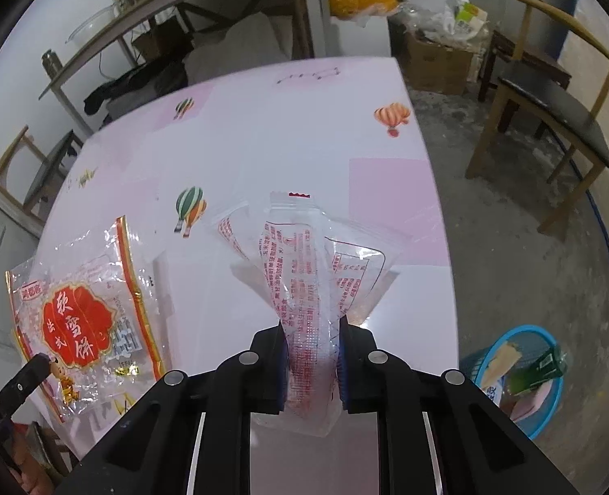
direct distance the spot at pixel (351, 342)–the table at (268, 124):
21.8 centimeters
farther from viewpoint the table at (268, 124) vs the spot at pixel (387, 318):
The table at (268, 124)
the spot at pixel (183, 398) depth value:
6.3 centimeters
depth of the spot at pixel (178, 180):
22.3 centimeters
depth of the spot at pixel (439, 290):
13.7 centimeters
